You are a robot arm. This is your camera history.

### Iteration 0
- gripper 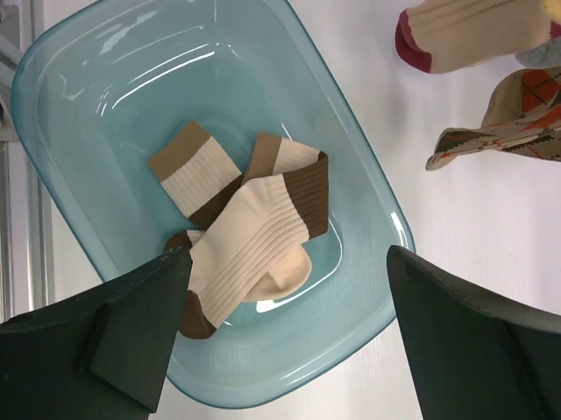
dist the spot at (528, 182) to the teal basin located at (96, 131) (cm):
52.8
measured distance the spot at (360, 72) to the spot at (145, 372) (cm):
40.0

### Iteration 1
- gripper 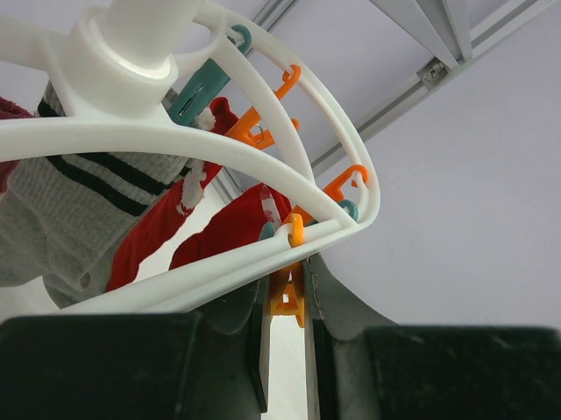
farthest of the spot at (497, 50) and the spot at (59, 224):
spot at (497, 50)
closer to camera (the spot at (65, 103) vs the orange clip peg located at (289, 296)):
spot at (65, 103)
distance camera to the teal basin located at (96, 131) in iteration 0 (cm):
34.0
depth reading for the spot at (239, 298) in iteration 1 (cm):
9.0
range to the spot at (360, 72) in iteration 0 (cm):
41.1
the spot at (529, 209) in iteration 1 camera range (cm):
57.6
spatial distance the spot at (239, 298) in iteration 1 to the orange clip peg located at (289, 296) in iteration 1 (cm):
4.6
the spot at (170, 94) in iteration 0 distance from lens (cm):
35.7
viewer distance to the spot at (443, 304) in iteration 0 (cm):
9.5
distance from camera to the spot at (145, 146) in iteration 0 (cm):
35.1
